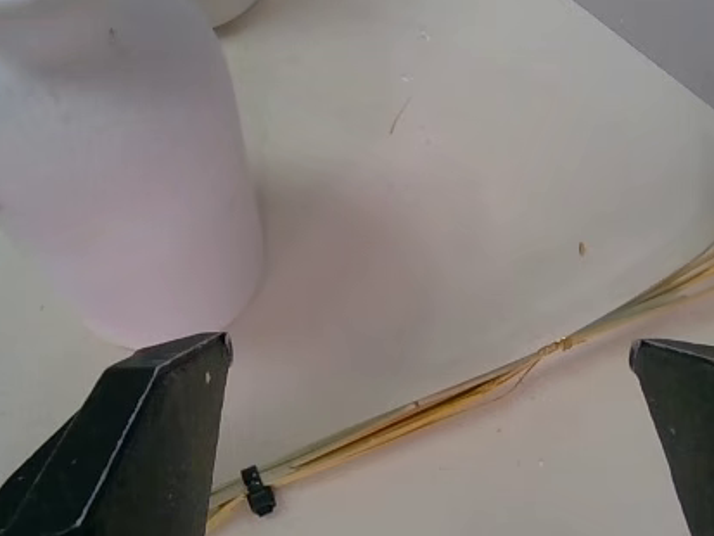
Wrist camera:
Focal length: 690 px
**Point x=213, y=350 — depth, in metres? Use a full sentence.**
Measured from the camera, point x=213, y=350 is 0.10 m away.

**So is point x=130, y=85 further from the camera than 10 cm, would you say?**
yes

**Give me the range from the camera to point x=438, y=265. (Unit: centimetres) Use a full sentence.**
Along the camera's viewing axis, point x=438, y=265 is 27 cm out.

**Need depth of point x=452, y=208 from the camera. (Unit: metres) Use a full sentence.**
In this image, the depth of point x=452, y=208 is roughly 0.28 m.

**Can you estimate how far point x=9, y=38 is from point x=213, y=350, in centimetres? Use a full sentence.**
The Euclidean distance from point x=213, y=350 to point x=9, y=38 measures 9 cm.

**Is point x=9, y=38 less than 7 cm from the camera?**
no

